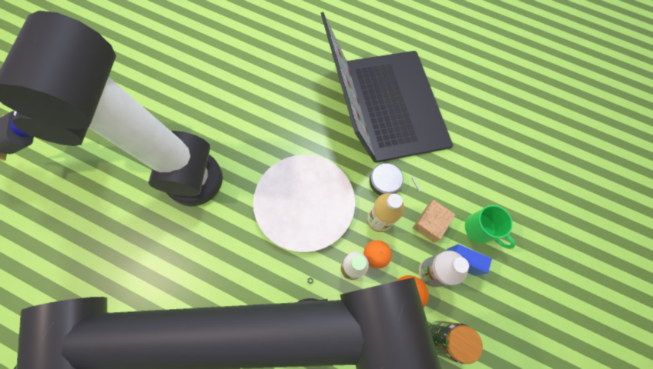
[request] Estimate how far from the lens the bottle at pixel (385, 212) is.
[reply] roughly 717 mm
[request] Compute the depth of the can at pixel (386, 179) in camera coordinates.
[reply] roughly 847 mm
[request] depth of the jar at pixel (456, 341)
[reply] roughly 634 mm
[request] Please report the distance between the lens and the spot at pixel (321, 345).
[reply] roughly 363 mm
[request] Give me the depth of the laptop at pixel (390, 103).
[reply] roughly 951 mm
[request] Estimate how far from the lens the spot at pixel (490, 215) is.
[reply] roughly 843 mm
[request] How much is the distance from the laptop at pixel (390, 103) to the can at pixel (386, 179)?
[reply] roughly 245 mm
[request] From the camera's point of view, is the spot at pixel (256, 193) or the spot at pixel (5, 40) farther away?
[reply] the spot at pixel (5, 40)
